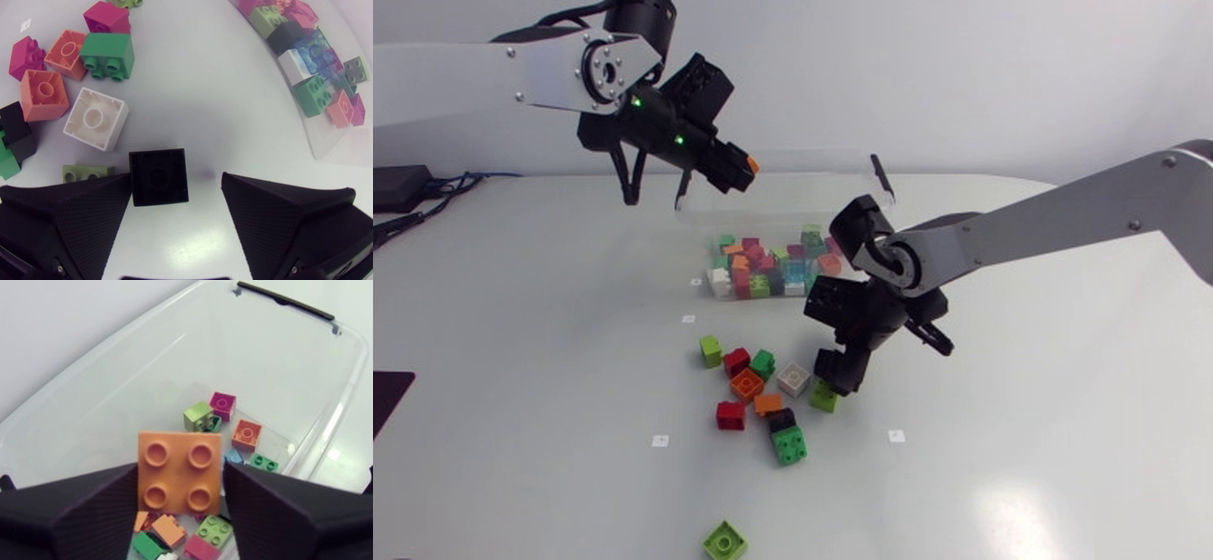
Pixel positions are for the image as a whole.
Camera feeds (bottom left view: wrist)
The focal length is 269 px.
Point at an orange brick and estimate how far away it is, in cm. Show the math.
Location: (179, 457)
Endpoints: (178, 512), (180, 433)
Apparent size = sqrt((180 - 178)**2 + (512 - 433)**2) = 79 px
Actual size ~ 3.0 cm
Depth = focal length * actual size / apparent size = 269 * 3.0 / 79 = 10.2 cm
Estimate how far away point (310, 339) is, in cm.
23.2
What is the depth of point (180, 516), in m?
0.287
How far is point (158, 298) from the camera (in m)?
0.594
